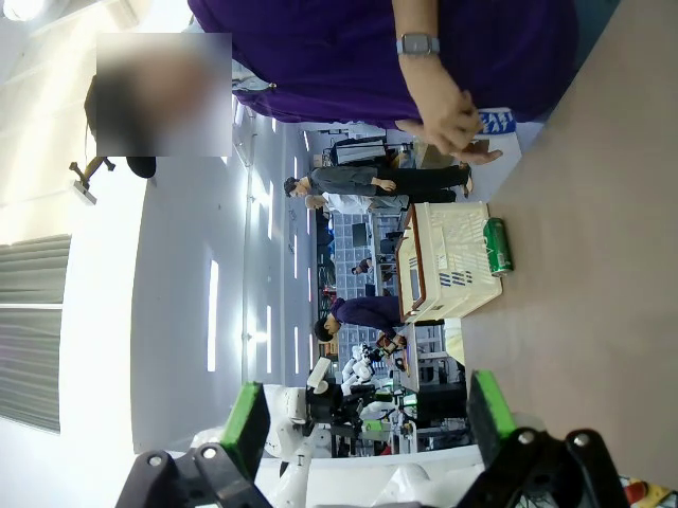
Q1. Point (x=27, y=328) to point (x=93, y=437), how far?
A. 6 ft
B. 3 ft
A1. B.

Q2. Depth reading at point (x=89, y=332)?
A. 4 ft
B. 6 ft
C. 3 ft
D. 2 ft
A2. B.

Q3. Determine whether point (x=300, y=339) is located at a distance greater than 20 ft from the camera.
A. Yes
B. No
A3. B.

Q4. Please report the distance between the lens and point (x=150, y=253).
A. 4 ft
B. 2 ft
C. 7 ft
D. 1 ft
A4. C.

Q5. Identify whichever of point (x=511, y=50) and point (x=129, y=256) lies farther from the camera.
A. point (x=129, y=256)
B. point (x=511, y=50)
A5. A.

